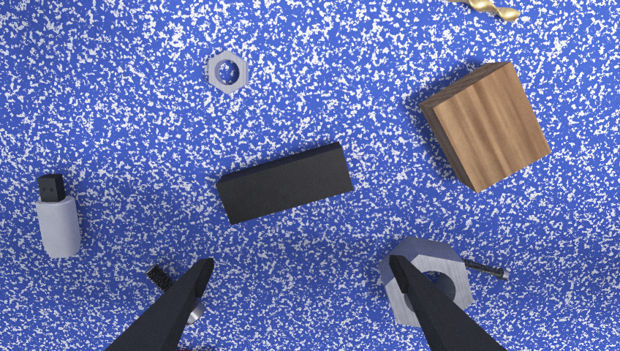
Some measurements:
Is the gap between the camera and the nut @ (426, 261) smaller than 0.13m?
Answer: No.
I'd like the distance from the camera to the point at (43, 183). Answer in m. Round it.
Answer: About 0.17m.
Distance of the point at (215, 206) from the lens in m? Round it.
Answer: About 0.18m.
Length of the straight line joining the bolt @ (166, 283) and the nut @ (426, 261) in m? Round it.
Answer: About 0.13m.
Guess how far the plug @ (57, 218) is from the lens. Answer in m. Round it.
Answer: About 0.17m.
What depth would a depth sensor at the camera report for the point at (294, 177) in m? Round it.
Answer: About 0.16m.
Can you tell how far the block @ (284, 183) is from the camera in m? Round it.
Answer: About 0.16m.
